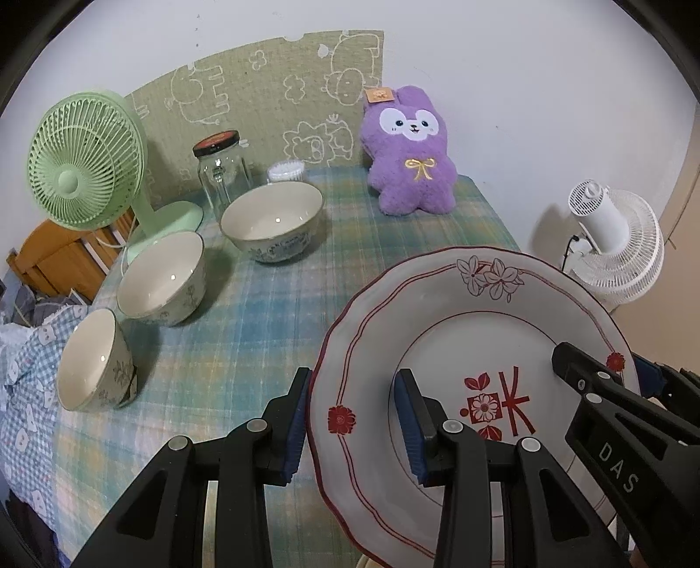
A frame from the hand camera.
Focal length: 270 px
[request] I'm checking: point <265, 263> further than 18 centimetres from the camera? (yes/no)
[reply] yes
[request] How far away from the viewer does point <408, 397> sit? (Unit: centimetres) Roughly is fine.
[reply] 10 centimetres
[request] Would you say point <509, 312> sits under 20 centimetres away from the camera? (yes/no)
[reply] yes
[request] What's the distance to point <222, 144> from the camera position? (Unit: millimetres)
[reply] 281 millimetres
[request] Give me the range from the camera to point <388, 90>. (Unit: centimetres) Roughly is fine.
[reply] 32 centimetres
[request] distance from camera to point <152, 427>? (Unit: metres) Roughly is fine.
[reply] 0.20 metres
